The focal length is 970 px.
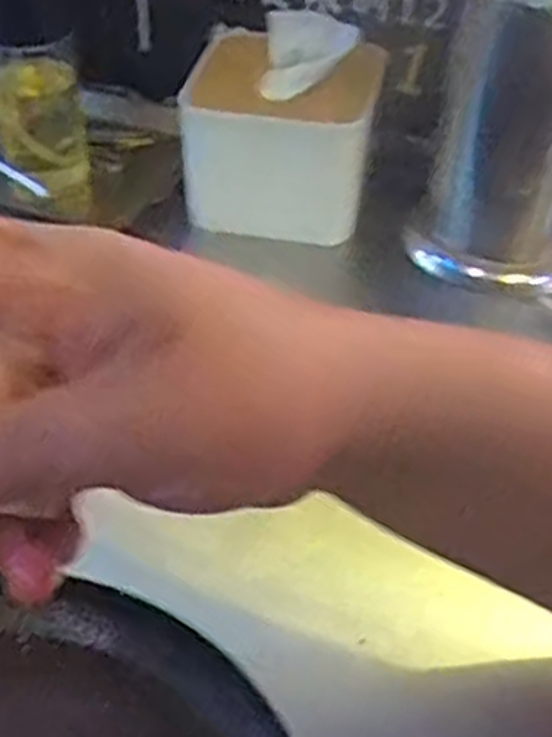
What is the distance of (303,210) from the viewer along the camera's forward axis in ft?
1.887

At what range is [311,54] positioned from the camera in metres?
0.599

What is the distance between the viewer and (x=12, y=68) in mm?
593

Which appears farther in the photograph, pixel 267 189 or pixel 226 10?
pixel 226 10

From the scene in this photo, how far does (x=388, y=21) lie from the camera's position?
646 mm

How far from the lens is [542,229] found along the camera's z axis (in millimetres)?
616

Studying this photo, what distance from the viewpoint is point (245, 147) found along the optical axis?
0.556 meters

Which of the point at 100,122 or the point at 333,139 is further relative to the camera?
the point at 100,122

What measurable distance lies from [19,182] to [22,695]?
1.226 ft

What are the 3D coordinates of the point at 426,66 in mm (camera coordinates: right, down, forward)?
(100, -201, 662)

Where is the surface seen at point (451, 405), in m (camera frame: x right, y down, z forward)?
(0.048, 0.010, 0.271)

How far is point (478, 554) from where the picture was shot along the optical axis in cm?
30.0

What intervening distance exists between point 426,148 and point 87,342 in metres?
0.484

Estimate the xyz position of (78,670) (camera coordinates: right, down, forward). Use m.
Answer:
(-0.068, 0.104, 0.330)

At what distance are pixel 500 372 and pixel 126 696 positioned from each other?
16.5cm

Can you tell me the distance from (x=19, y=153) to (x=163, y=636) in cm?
39.1

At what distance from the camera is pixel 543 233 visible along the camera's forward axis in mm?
617

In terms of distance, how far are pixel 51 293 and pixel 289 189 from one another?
344 mm

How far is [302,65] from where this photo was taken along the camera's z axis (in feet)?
1.949

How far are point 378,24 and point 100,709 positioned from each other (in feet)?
1.599

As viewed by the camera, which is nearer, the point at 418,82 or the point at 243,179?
the point at 243,179
